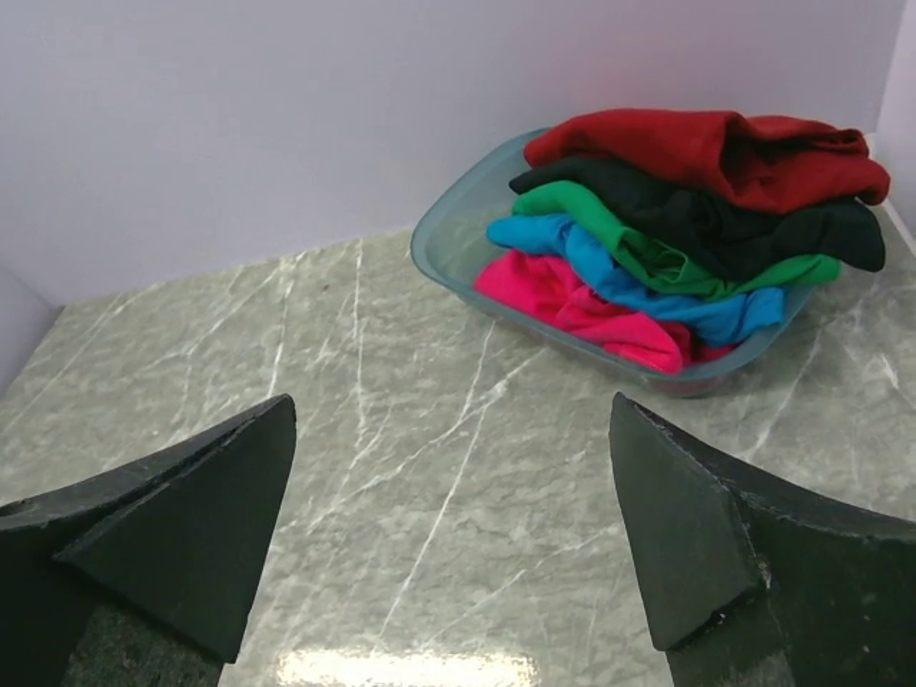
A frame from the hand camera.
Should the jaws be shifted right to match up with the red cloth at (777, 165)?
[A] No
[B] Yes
B
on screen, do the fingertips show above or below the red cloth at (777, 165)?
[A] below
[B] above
A
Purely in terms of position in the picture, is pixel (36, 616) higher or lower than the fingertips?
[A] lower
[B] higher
A
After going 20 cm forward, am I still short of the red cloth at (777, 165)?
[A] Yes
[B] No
A
